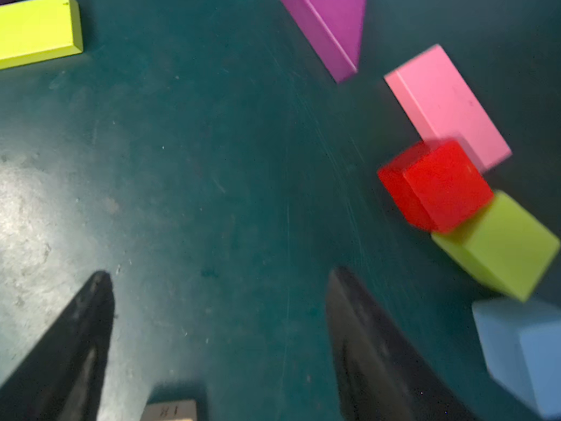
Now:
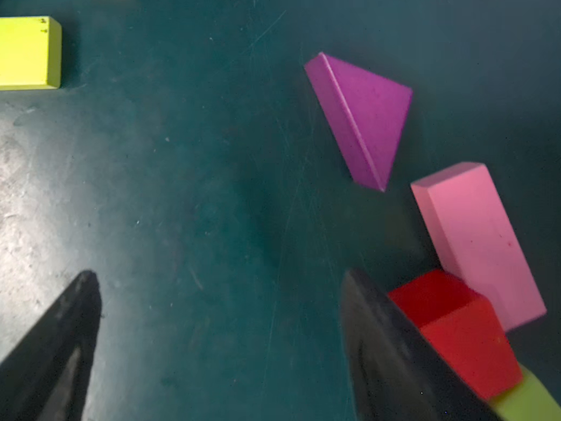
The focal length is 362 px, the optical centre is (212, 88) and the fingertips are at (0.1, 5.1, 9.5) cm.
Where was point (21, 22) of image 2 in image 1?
[46, 0]
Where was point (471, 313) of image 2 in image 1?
[442, 154]
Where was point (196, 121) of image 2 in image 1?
[199, 58]
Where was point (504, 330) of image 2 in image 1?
[475, 167]
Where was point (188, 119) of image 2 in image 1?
[192, 59]
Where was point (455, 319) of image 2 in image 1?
[428, 164]
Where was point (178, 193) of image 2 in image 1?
[193, 119]
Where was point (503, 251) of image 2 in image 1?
[466, 109]
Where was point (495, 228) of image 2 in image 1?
[456, 93]
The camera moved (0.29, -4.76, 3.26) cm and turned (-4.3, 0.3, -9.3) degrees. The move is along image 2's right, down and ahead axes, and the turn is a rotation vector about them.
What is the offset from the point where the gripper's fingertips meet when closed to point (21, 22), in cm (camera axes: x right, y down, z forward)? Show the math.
Match in image 1: (46, 0)
Lens distortion: small
Corrected for the turn = (46, 0) rotated by (4.3, -0.3, 9.3) degrees = (59, -56)
Shift in y = -56 − 22 = -78 px
Pixels from centre = -56 − 88 = -144 px
Depth = (focal length × move down − pixels from centre × move ahead) ÷ shift = (362 × (-4.76) − (-144) × 3.26) ÷ (-78) = (-1723.12 − (-469.44)) ÷ (-78) = -1253.68 ÷ (-78) = 16.1 cm
Right of the camera ≈ -8.5 cm
Down from the camera ≈ -2.7 cm
From the fingertips = (right, down, depth) − fingertips = (-8.5, -2.7, 16.1) − (0.1, 5.1, 9.5) = (-8.6, -7.8, 6.6) cm
Is that point where the fingertips would close? no
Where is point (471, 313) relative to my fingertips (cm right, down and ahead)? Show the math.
Match in image 1: (442, 154)
Lens distortion: small
Corrected for the turn = (442, 154) rotated by (4.3, -0.3, 9.3) degrees = (425, 162)
Shift in y = 162 − 313 = -151 px
Pixels from centre = 162 − 88 = 74 px
Depth = (focal length × move down − pixels from centre × move ahead) ÷ shift = (362 × (-4.76) − 74 × 3.26) ÷ (-151) = (-1723.12 − 241.24) ÷ (-151) = -1964.36 ÷ (-151) = 13.0 cm
Right of the camera ≈ 9.3 cm
Down from the camera ≈ 7.6 cm
From the fingertips = (right, down, depth) − fingertips = (9.3, 7.6, 13.0) − (0.1, 5.1, 9.5) = (9.2, 2.5, 3.5) cm
Is that point where the fingertips would close? no
